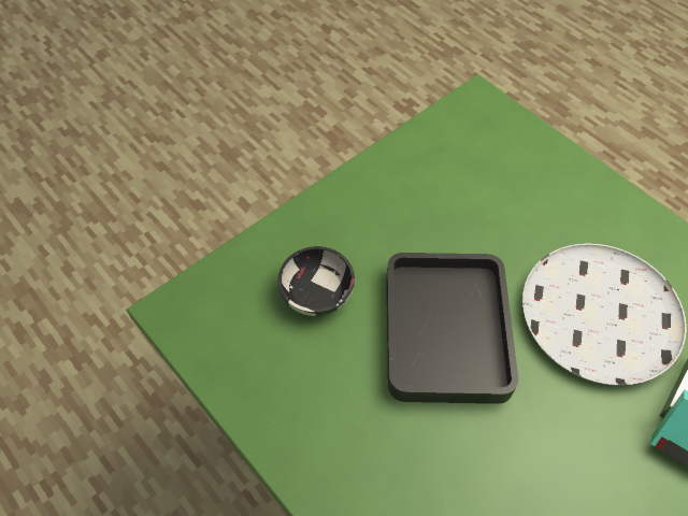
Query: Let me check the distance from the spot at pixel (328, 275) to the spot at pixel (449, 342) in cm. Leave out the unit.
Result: 19.8
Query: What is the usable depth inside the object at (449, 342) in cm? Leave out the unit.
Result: 2.5
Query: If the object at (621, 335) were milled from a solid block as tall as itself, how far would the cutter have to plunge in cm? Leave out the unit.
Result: 1.3
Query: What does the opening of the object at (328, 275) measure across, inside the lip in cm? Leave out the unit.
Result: 9.8
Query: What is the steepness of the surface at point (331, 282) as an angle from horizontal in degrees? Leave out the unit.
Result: 1
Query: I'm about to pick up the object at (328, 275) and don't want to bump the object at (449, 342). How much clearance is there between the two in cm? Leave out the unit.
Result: 4.6
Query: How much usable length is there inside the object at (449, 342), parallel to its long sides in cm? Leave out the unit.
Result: 19.4
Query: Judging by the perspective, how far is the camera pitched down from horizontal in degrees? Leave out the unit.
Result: 57
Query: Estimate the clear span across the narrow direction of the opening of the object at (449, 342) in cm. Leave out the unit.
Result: 14.8
